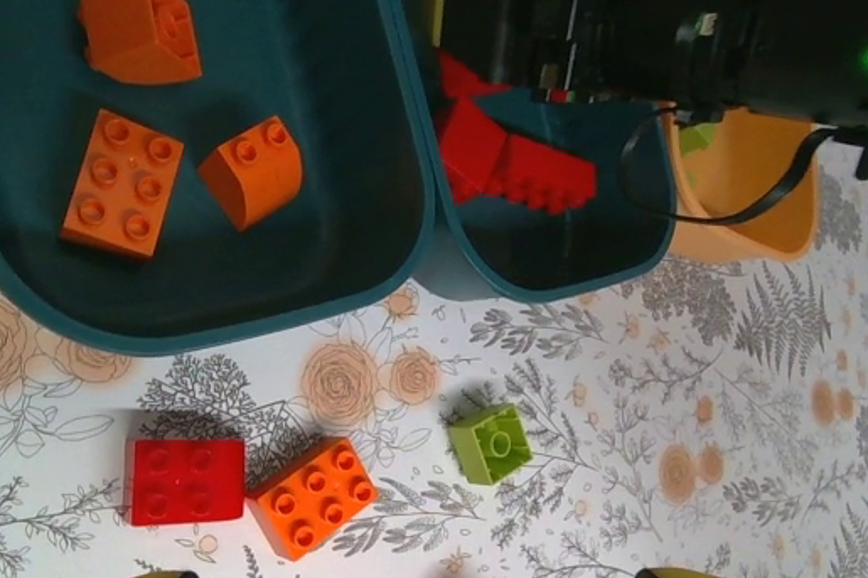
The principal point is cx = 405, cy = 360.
Camera-frame coordinates of the red square (x right, y down, z forward), in inches?
-3.3, 1.8, 9.7

